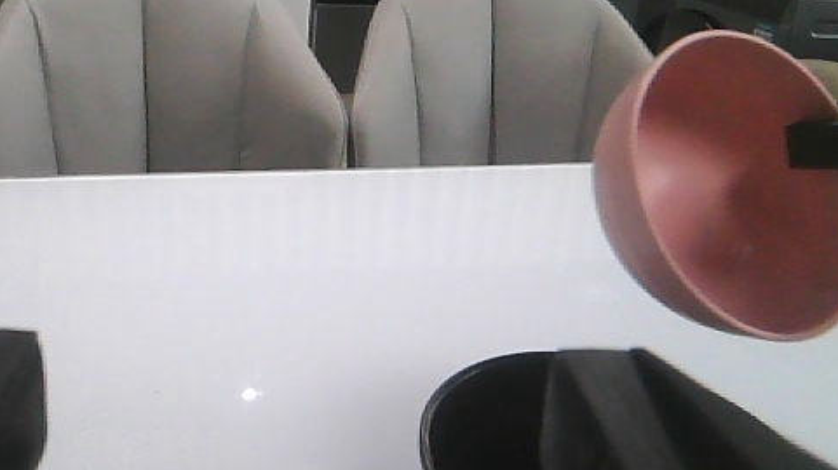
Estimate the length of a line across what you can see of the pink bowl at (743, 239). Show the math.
Physical span ~ 12.7 cm
Edge pixels: (727, 32), (727, 329)
Span in the image = 329 - 32 = 297 px
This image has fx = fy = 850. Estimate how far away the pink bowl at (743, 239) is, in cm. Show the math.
Depth = focal length * physical span / span in the image = 850 * 12.7 / 297 = 36.3 cm
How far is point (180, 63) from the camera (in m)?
1.143
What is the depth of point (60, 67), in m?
1.085
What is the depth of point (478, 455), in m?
0.449
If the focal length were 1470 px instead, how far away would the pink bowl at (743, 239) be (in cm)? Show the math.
Depth = focal length * physical span / span in the image = 1470 * 12.7 / 297 = 62.9 cm
